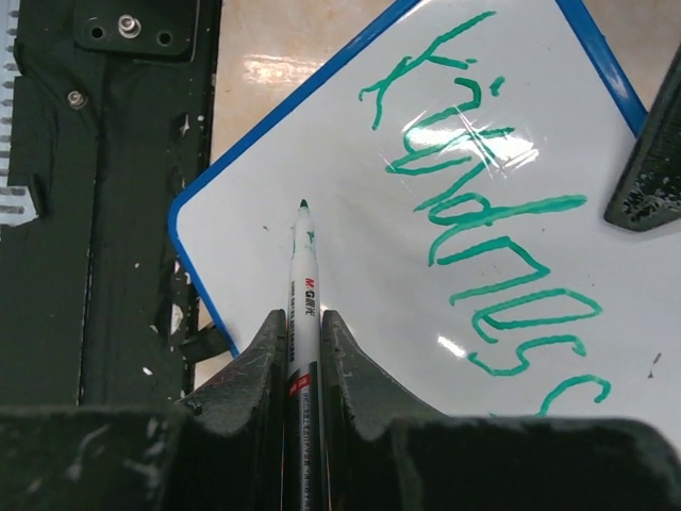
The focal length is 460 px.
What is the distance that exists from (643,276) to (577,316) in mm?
24

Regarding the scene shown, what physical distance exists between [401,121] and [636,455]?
0.529ft

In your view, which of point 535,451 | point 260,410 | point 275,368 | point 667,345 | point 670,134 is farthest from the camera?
point 667,345

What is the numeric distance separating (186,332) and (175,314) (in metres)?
0.01

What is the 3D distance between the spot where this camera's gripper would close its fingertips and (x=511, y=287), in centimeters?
7.9

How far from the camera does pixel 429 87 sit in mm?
173

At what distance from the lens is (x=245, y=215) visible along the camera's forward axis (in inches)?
8.95

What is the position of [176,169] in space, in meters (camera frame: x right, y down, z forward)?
(-0.101, -0.053, 0.279)

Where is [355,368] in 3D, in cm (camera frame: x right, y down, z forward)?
(0.3, 2.3, 9.5)

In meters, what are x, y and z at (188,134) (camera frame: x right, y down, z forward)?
(-0.094, -0.075, 0.281)

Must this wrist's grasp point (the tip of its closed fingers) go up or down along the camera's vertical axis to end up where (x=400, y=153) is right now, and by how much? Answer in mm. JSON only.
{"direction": "up", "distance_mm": 62}

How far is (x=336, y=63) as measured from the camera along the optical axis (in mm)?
186

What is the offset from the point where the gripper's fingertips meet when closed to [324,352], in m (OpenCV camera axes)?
(0.006, 0.003, -0.032)

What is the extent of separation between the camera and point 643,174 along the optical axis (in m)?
0.14

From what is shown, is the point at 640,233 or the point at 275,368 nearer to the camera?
the point at 275,368

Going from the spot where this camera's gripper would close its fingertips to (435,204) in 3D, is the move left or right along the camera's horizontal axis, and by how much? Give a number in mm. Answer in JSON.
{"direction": "right", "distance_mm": 47}

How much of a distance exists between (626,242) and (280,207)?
0.453 ft

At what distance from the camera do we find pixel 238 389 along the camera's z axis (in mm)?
84

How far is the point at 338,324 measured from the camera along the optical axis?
0.12m

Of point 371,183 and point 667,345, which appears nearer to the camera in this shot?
point 667,345

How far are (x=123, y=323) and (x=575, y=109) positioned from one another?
0.837ft

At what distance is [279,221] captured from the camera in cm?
21.8

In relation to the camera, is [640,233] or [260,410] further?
[640,233]

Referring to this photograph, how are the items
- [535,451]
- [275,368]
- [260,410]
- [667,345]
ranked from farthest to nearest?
[667,345], [275,368], [260,410], [535,451]

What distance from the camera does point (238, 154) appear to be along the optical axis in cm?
22.0

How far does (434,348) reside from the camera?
0.20 metres

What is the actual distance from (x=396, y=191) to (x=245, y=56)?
0.536 ft
